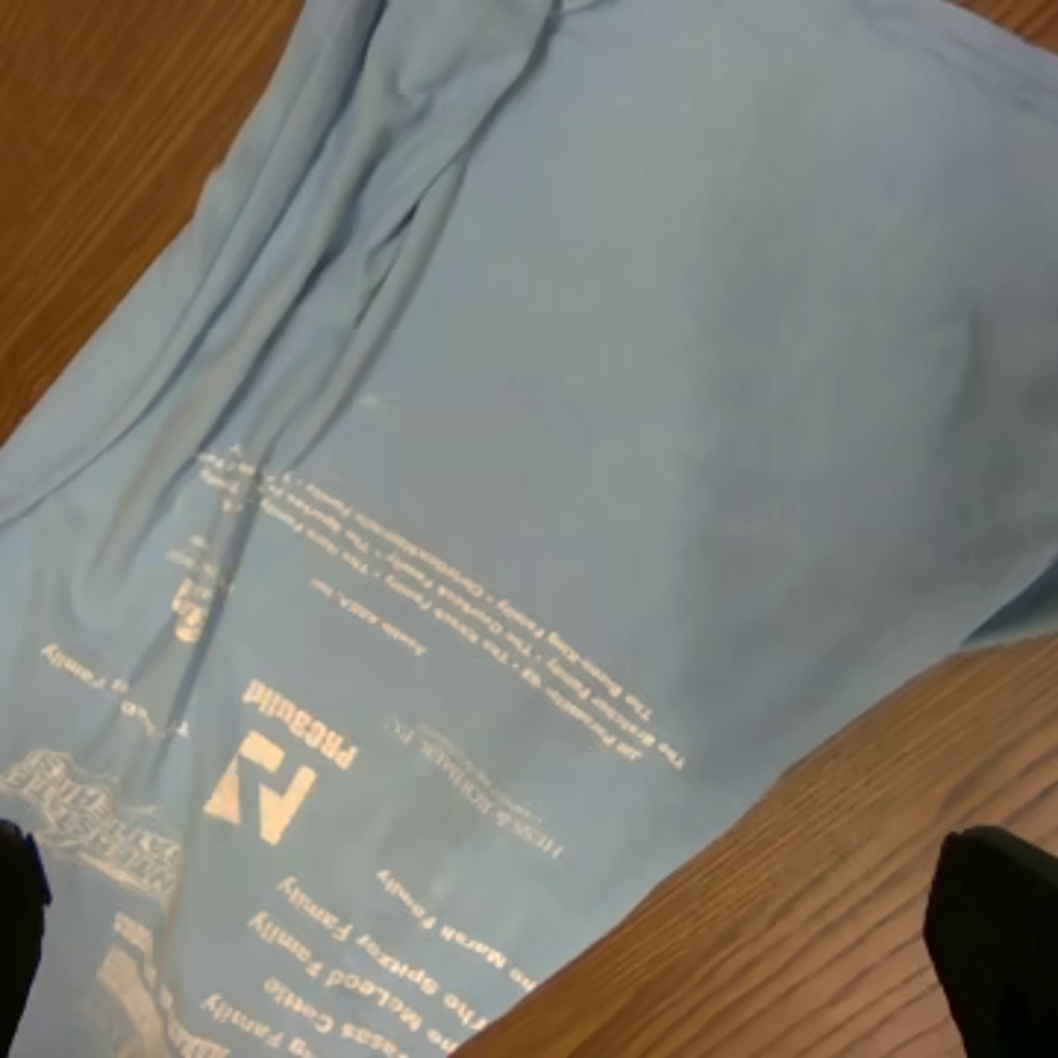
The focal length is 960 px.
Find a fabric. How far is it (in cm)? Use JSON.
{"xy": [712, 351], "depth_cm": 33.0}
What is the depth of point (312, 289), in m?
0.372
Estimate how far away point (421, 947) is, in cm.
41.2
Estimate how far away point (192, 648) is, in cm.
41.8
